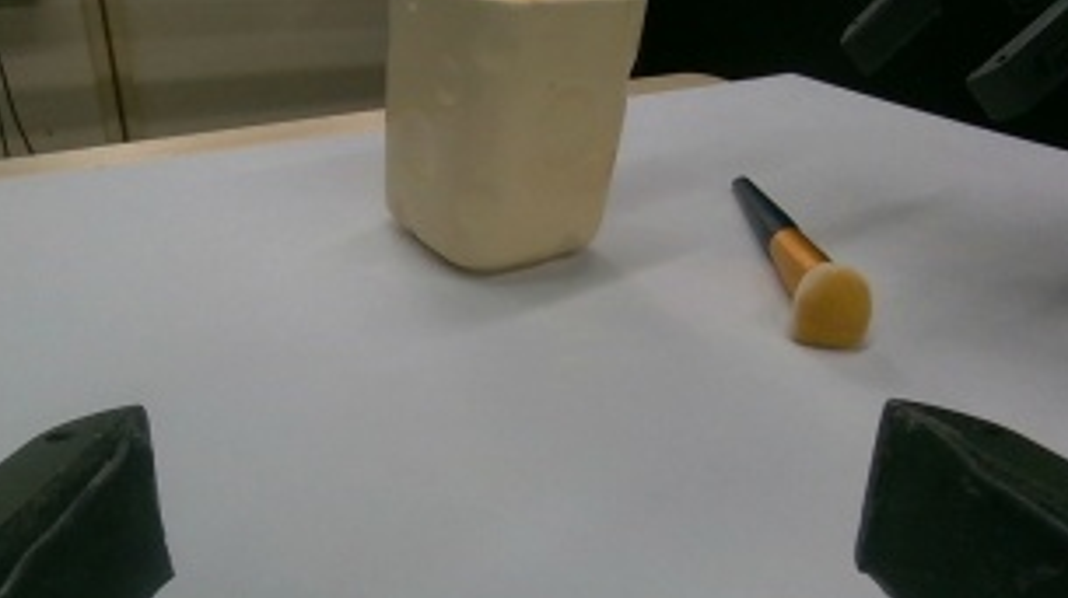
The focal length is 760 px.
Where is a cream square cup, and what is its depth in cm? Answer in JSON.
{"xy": [509, 64], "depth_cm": 26.8}
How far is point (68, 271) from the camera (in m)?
0.307
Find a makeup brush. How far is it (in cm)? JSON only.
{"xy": [828, 288], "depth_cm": 28.9}
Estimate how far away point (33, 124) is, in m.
1.315
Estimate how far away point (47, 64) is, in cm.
128.1
